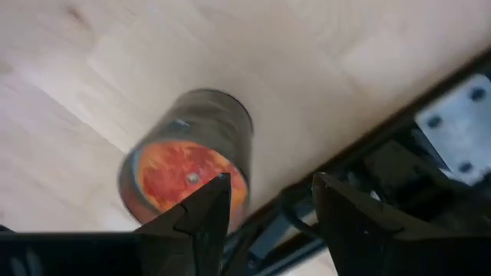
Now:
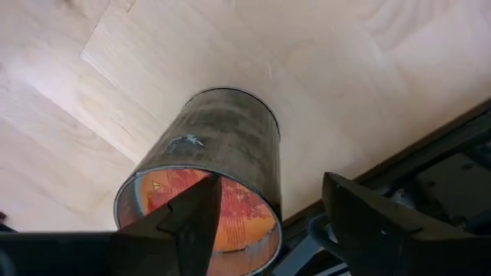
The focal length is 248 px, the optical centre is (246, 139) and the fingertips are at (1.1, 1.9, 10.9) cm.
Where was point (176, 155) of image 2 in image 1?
[170, 132]
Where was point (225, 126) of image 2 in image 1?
[208, 115]
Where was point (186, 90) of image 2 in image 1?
[176, 92]
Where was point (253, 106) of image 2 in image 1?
[231, 103]
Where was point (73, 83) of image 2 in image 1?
[76, 85]
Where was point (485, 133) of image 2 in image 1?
[409, 124]
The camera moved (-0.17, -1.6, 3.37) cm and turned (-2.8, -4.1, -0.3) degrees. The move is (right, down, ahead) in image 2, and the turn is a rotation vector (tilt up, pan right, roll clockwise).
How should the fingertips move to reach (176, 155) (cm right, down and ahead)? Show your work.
Match in image 1: (170, 132)
Lens distortion: small
With the camera's turn undone = (170, 132) rotated by (2.8, 4.1, 0.3) degrees = (189, 120)
Shift in y = 120 - 155 = -35 px
Pixels from centre = 120 - 139 = -19 px
Depth = (focal length · move down - pixels from centre · move ahead) / shift = (248 · (-1.6) - (-19) · 3.37) / (-35) = (-396.8 - (-64.03)) / (-35) = -332.77 / (-35) = 9.5 cm
Right of the camera = (x - centre x) · depth / focal length = (176 - 246) · 9.5 / 248 = -2.7 cm
Down from the camera = (y - centre y) · depth / focal length = (155 - 139) · 9.5 / 248 = 0.6 cm
Offset = (right, down, depth) - fingertips = (-2.7, 0.6, 9.5) - (1.1, 1.9, 10.9) = (-3.8, -1.3, -1.4) cm
If I closed now, would that point be between the fingertips? maybe
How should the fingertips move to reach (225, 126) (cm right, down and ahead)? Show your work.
Match in image 1: (208, 115)
Lens distortion: small
With the camera's turn undone = (208, 115) rotated by (2.8, 4.1, 0.3) degrees = (226, 103)
Shift in y = 103 - 126 = -23 px
Pixels from centre = 103 - 139 = -36 px
Depth = (focal length · move down - pixels from centre · move ahead) / shift = (248 · (-1.6) - (-36) · 3.37) / (-23) = (-396.8 - (-121.32)) / (-23) = -275.48 / (-23) = 12.0 cm
Right of the camera = (x - centre x) · depth / focal length = (225 - 246) · 12.0 / 248 = -1.0 cm
Down from the camera = (y - centre y) · depth / focal length = (126 - 139) · 12.0 / 248 = -0.6 cm
Offset = (right, down, depth) - fingertips = (-1.0, -0.6, 12.0) - (1.1, 1.9, 10.9) = (-2.1, -2.5, 1.1) cm
If I closed now, would that point be between the fingertips? no
